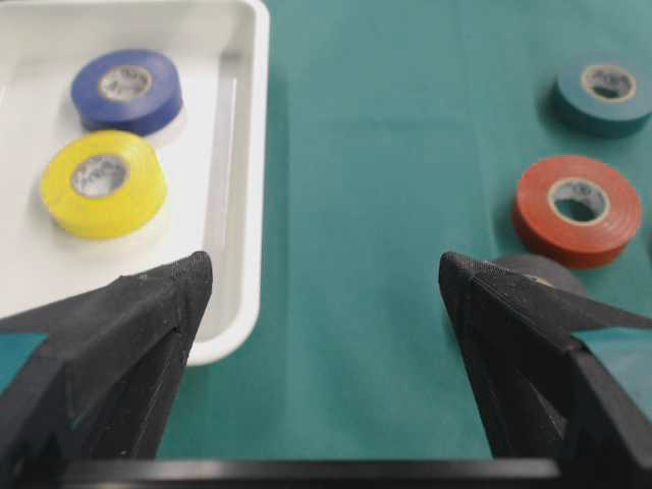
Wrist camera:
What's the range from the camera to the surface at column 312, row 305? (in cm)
37.9 centimetres
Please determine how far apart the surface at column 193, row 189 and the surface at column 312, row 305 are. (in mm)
116 millimetres
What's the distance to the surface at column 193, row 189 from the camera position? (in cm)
42.6 centimetres
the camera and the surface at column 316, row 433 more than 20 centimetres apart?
yes
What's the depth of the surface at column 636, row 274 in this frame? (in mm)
384 millimetres
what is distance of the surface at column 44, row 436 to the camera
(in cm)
8.8 centimetres
